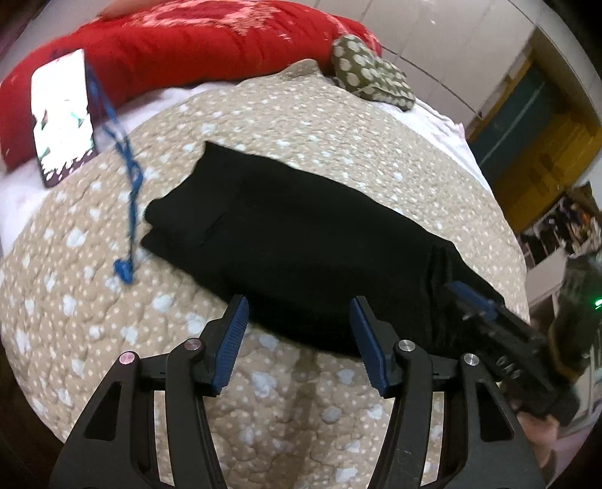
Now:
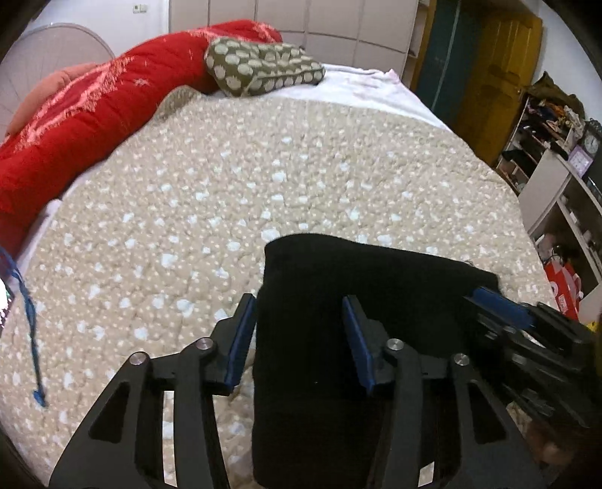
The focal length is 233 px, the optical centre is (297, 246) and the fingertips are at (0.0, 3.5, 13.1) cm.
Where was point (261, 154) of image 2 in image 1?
[384, 153]
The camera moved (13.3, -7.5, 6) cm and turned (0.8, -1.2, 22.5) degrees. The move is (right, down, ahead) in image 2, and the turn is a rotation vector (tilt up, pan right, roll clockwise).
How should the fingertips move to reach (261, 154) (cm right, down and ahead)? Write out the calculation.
Match in image 1: (384, 153)
Lens distortion: too large to triangulate
Estimated depth ≈ 29.8 cm
Right of the camera ≈ -5.0 cm
Down from the camera ≈ -12.5 cm
From the fingertips = (right, down, depth) − fingertips = (-5.0, -12.5, 29.8) − (0.0, 3.5, 13.1) = (-5.0, -16.0, 16.7) cm
Is that point where the fingertips would close? no
